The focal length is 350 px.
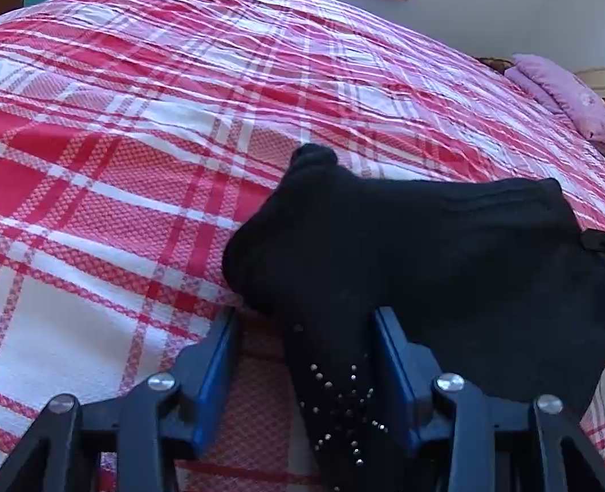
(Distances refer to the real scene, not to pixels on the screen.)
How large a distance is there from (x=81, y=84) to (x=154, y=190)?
11.8cm

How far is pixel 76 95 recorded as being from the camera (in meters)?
0.17

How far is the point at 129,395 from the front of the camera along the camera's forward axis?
2.73 inches

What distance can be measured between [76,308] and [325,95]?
27.8cm

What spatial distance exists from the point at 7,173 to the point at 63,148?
33 millimetres

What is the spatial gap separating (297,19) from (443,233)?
574mm

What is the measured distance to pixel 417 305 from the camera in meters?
0.12

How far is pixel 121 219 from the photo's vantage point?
0.13 m

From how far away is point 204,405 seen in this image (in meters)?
0.07

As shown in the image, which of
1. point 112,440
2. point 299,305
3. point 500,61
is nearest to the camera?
point 112,440

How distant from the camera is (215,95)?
0.757ft

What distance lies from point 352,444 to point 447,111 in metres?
0.45

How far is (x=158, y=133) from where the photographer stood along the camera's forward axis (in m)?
0.17

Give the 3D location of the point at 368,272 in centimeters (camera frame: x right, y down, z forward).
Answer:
(2.2, 0.9, 11.4)

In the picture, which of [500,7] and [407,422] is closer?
[407,422]

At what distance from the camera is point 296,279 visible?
103 millimetres

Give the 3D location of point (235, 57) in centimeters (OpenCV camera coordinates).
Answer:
(-6.6, -18.6, 30.5)

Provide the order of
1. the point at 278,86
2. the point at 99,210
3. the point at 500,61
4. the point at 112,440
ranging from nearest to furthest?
the point at 112,440
the point at 99,210
the point at 278,86
the point at 500,61

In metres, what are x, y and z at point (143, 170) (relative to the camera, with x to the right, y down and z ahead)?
(-0.076, -0.035, 0.151)

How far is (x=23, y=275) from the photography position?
0.298ft

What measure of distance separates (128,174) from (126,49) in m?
0.18

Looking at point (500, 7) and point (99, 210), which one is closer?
point (99, 210)
